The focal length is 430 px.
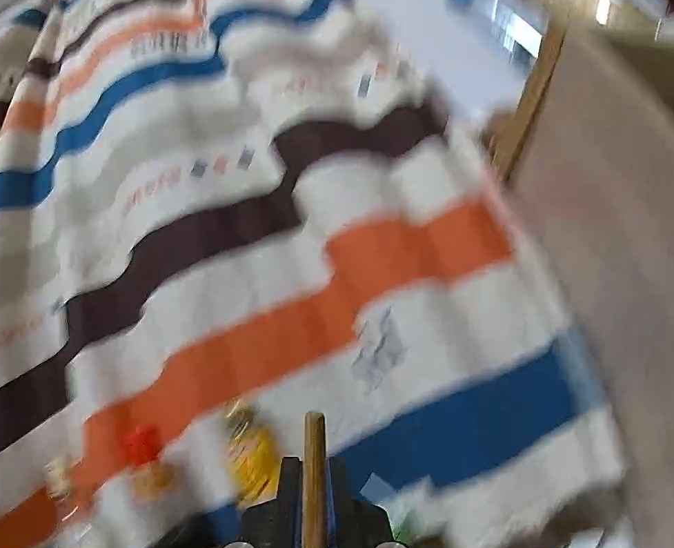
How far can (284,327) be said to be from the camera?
38.6 centimetres

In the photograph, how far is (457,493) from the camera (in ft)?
0.81

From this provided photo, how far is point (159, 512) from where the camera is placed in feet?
1.00

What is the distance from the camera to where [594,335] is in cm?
26.6

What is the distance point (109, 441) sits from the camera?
34.6 cm

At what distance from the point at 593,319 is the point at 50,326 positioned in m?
0.57

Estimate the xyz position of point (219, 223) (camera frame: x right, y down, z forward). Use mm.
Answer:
(-117, -54, 416)

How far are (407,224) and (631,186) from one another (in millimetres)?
182

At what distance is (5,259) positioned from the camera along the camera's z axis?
416 millimetres

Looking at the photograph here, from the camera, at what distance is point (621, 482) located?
0.828ft

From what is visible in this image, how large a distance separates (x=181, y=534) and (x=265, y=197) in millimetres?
344

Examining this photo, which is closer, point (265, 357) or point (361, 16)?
point (265, 357)

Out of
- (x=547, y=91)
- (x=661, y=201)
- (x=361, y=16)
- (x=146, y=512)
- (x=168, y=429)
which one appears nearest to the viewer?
(x=661, y=201)

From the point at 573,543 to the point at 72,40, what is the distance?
40.67 inches

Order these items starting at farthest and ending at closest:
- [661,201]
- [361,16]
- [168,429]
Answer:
[361,16]
[168,429]
[661,201]

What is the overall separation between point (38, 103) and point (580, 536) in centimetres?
93.2

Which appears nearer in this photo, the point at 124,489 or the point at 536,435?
the point at 536,435

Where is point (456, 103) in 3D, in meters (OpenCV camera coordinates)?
(0.116, -0.171, 0.381)

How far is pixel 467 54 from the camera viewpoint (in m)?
0.40

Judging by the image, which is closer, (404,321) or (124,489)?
(404,321)

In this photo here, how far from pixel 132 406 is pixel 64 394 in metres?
0.12

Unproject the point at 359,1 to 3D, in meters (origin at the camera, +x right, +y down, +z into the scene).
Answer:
(0.034, -0.367, 0.479)

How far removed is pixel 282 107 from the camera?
39.4cm
